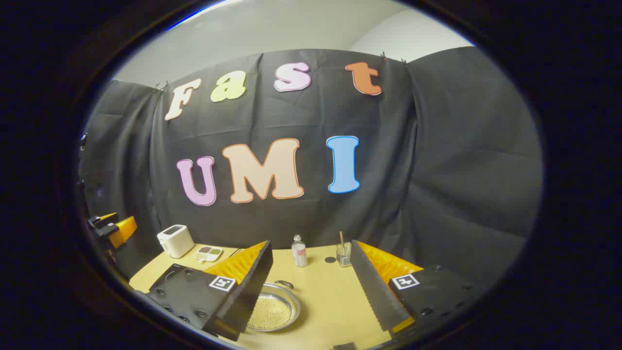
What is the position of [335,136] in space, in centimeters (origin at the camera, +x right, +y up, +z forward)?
(11.8, 24.4, 75.0)

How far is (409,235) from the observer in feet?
2.609

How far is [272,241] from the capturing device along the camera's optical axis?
30.67 inches

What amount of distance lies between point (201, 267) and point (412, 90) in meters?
1.752

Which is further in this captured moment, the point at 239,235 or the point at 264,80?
the point at 239,235

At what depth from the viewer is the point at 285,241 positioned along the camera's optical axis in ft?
2.589

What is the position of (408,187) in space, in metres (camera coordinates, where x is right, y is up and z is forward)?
(0.608, -0.060, 0.846)

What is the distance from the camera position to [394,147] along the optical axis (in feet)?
2.533

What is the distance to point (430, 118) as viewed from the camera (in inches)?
24.96

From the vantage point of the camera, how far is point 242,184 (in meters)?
0.691

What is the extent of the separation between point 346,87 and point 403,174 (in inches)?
26.14

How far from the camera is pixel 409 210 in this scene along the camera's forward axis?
81.9cm

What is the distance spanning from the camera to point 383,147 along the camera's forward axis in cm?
78.8

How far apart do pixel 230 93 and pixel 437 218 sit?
4.355 ft

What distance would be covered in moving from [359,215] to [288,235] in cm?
40.9

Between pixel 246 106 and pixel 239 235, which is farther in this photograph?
pixel 239 235

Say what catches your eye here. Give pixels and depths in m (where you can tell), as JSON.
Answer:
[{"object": "dark handle", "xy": [285, 283], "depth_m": 0.476}, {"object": "pot", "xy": [274, 308]}, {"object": "small bottle", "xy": [299, 252], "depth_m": 0.610}, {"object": "stick", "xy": [342, 239], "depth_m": 0.690}, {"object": "white appliance", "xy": [174, 240]}, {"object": "small divided dish", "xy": [208, 253], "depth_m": 0.651}]
